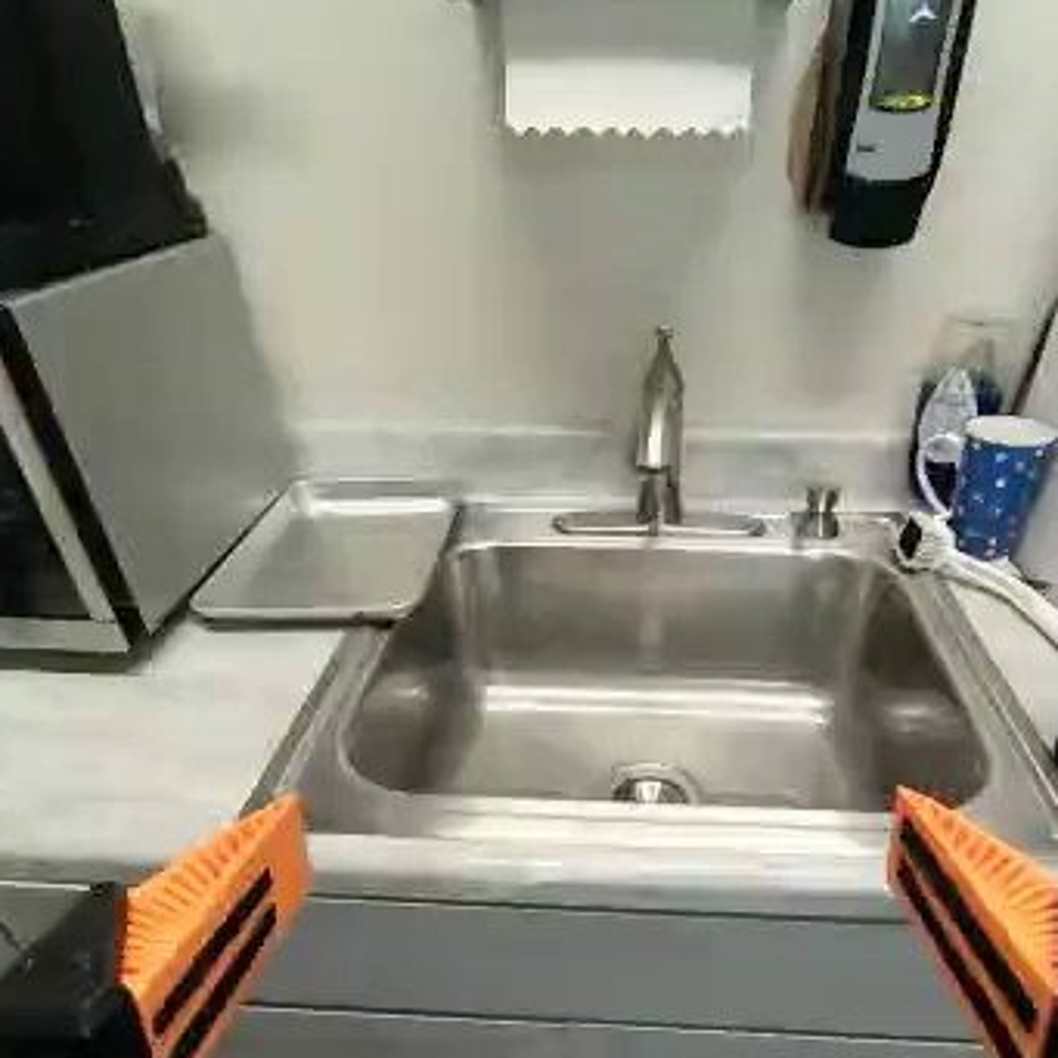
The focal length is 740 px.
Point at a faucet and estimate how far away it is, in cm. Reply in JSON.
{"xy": [662, 516], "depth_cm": 89.3}
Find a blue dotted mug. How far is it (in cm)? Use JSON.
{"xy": [1006, 448], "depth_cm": 76.0}
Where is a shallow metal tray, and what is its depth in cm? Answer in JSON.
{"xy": [345, 550], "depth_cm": 87.3}
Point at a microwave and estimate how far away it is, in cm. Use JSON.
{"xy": [54, 454], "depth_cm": 57.9}
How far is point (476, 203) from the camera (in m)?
0.82
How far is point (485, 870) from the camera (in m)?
0.52
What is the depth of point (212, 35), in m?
0.74
